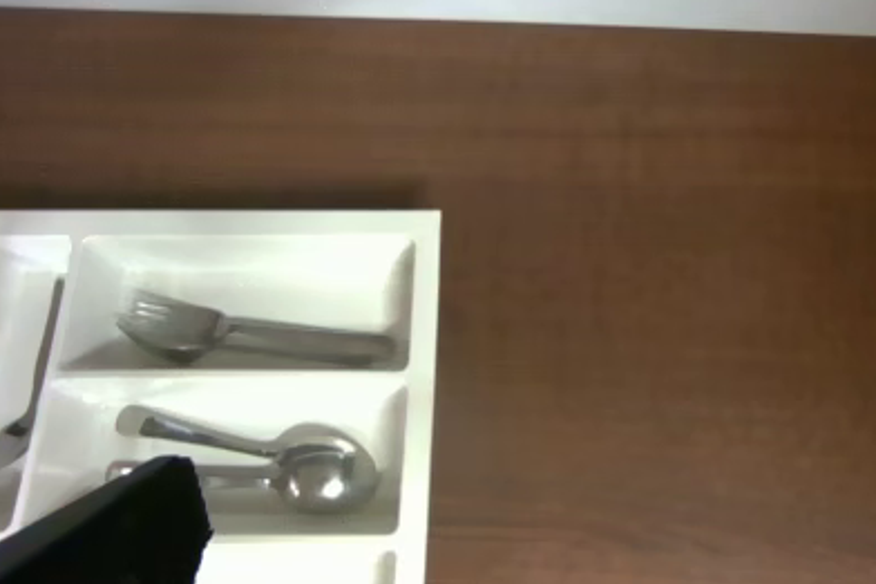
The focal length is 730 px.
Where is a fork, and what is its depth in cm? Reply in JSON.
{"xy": [173, 327], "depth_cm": 53.2}
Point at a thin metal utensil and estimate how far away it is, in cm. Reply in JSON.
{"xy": [14, 439], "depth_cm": 51.2}
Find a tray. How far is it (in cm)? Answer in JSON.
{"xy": [316, 267], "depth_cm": 54.7}
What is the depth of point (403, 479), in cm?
45.8
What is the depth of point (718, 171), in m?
0.59
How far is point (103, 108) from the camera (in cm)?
61.3
